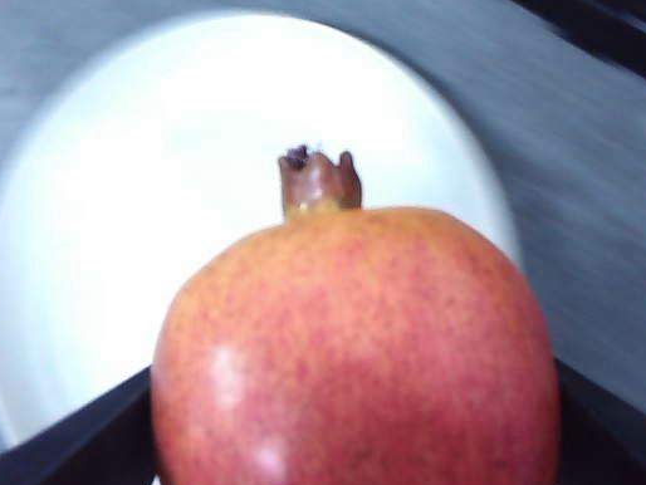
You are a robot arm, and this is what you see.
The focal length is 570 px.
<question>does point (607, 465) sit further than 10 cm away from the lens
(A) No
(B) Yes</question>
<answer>A</answer>
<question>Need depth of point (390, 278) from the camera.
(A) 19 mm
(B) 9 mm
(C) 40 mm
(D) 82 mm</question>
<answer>D</answer>
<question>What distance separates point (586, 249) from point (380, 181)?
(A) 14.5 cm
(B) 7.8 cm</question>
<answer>B</answer>
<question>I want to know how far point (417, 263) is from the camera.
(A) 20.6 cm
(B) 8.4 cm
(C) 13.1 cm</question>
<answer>B</answer>
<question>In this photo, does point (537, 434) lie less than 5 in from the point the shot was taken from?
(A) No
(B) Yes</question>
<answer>B</answer>
